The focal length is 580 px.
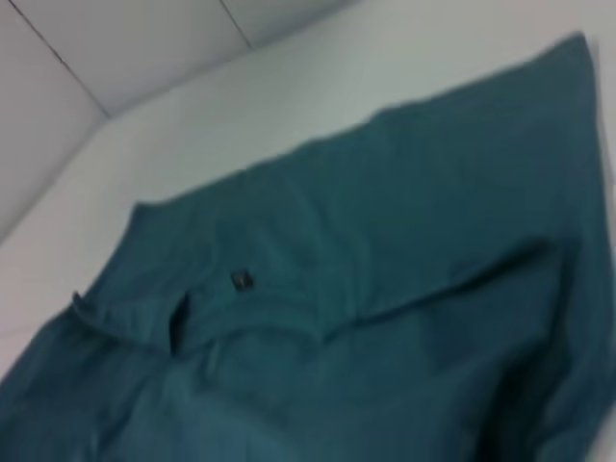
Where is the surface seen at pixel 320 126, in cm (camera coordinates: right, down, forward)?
(0.8, -11.8, 64.1)

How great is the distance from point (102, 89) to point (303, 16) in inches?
18.20

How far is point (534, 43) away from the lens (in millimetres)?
527

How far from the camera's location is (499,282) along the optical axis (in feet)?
1.111

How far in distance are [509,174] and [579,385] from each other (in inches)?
7.22

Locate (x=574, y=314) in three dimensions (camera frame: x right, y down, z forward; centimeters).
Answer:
(13.0, 4.0, 29.5)

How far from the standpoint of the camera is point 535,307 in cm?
30.9

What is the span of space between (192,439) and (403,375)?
6.03 inches

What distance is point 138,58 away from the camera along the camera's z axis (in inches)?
42.48

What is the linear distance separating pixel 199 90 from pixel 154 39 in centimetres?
12.9

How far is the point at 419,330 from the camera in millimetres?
343

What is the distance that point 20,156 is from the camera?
1.055m

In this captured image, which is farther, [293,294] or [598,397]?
[293,294]

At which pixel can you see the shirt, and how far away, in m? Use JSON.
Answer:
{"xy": [385, 289], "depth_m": 0.388}

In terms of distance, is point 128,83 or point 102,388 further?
point 128,83

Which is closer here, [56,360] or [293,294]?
[293,294]

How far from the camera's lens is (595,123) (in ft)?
1.325

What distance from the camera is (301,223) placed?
20.01 inches
